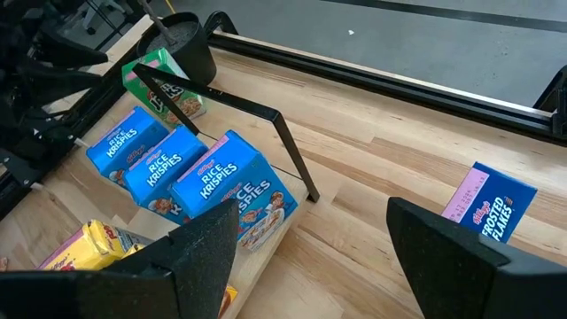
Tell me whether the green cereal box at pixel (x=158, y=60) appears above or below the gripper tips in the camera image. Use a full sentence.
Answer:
In the camera image, the green cereal box at pixel (x=158, y=60) is above the gripper tips.
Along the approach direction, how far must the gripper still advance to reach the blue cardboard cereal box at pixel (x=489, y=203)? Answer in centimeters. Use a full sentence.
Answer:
Measured along the approach axis, the fingertips are short of the blue cardboard cereal box at pixel (x=489, y=203) by 9 centimeters.
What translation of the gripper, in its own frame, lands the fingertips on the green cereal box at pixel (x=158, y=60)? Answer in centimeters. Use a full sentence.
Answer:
Move the gripper 20 centimeters left, 4 centimeters up and 34 centimeters forward.
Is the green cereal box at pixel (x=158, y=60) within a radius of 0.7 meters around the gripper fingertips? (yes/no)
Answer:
yes
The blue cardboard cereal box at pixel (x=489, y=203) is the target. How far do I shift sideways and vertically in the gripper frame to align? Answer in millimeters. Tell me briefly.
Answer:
Move the gripper 134 millimeters right and 46 millimeters down.
